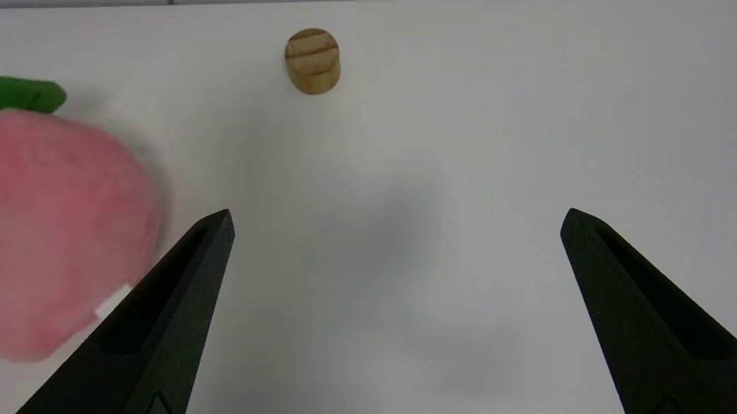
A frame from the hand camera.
Swinging the camera left or right: which one points it more at the pink plush peach?
A) left B) right
Answer:
A
Reading the picture as a north-up map, is the pink plush peach further north than the small tan-brown stubby cylinder at pixel (312,60)?
A) yes B) no
Answer:
B
Excluding the object nearer the left edge of the view, which one remains, the small tan-brown stubby cylinder at pixel (312,60) or the pink plush peach?
A) the small tan-brown stubby cylinder B) the pink plush peach
Answer:
A
After mirroring the image top-to-bottom, which would appear higher, the small tan-brown stubby cylinder at pixel (312,60) or the pink plush peach?
A) the small tan-brown stubby cylinder B) the pink plush peach
Answer:
B
